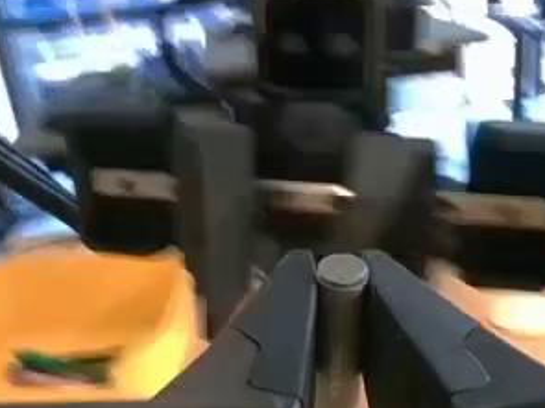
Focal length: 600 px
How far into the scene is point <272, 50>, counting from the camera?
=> It's roughly 22.5 centimetres from the lens.
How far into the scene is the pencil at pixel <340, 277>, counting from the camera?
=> It's roughly 9.4 centimetres from the lens.
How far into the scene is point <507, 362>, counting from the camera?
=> It's roughly 6.6 centimetres from the lens.
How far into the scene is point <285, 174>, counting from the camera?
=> It's roughly 21.3 centimetres from the lens.
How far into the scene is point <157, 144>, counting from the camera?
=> It's roughly 22.2 centimetres from the lens.
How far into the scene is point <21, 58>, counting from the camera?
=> It's roughly 332.8 centimetres from the lens.
